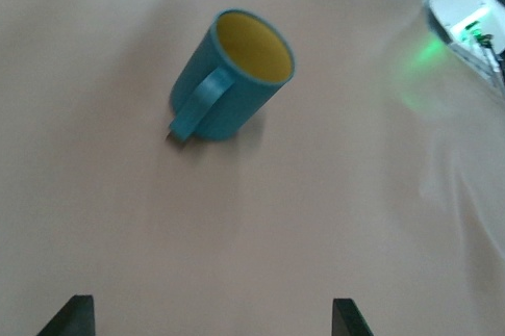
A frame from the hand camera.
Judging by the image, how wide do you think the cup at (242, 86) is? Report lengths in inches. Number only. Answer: 2.8
